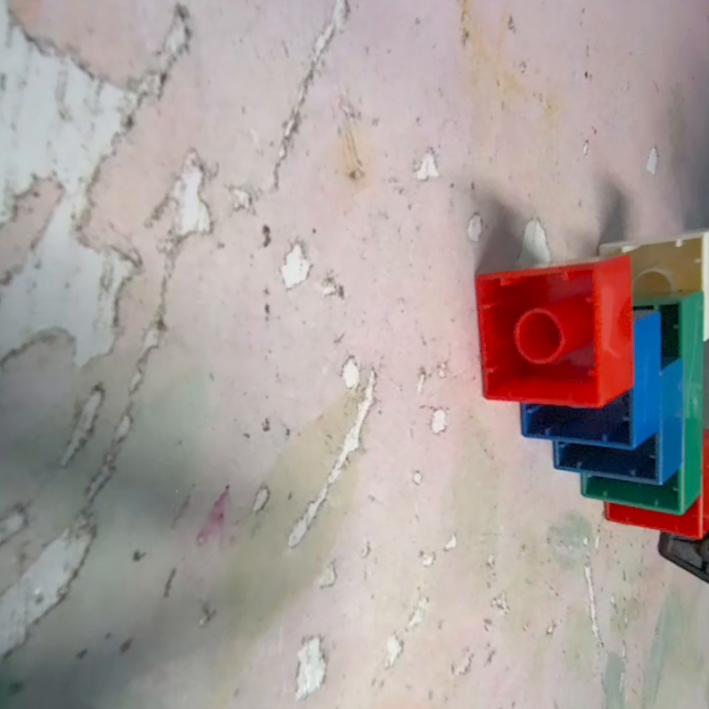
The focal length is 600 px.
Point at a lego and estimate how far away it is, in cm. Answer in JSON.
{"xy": [553, 314], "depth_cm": 14.0}
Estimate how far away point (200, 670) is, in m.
0.11
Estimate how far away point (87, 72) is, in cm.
8.6
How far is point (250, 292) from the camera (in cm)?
10.8
